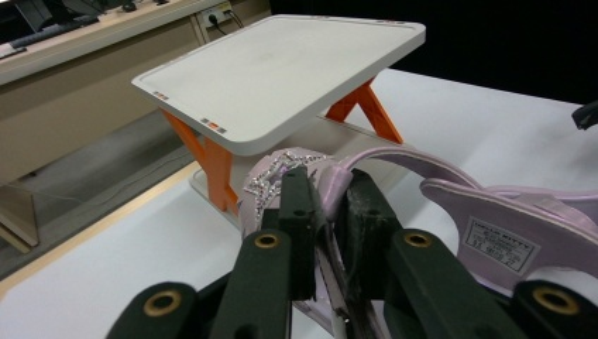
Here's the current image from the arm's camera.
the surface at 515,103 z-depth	47 centimeters.
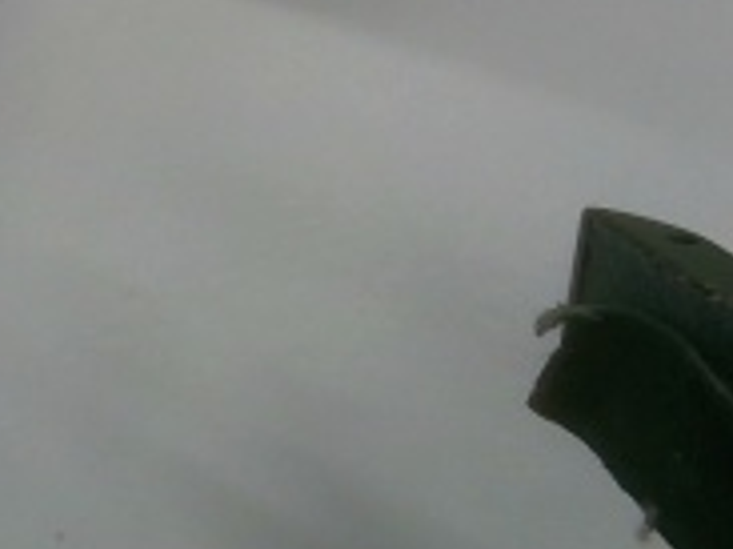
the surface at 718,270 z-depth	9 centimeters.
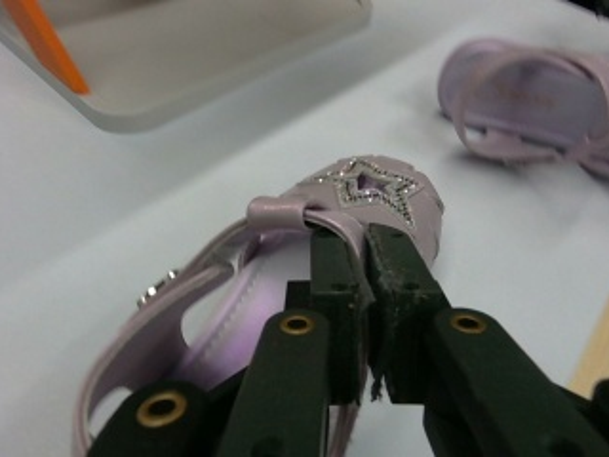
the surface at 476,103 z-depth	25 centimeters.
